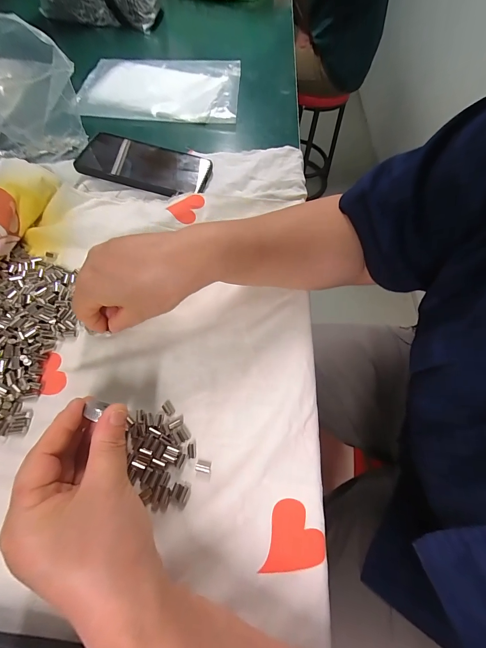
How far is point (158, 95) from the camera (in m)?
0.473
